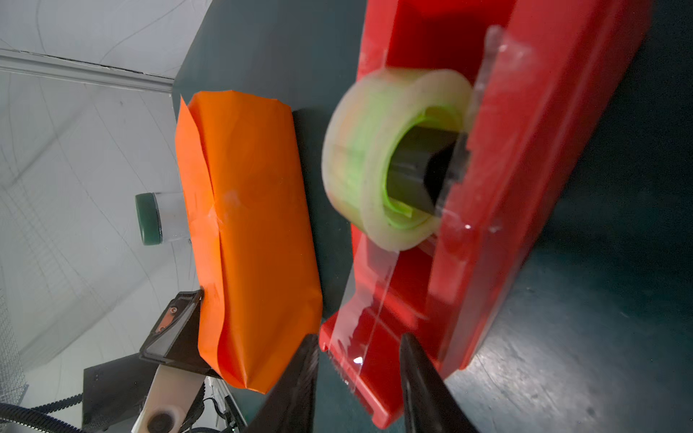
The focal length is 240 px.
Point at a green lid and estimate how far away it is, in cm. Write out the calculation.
Position in the image: (145, 200)
Opposite edges: (144, 193), (153, 244)
Apparent size = √((153 - 144)² + (244 - 193)²) = 52 px
True size ≈ 8.2 cm
Depth = focal length · true size / apparent size = 240 · 8.2 / 52 = 37.8 cm
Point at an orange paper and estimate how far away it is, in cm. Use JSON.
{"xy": [236, 149], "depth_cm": 18.9}
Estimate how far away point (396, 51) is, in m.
0.075
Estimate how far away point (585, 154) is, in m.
0.093
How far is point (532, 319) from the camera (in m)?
0.113
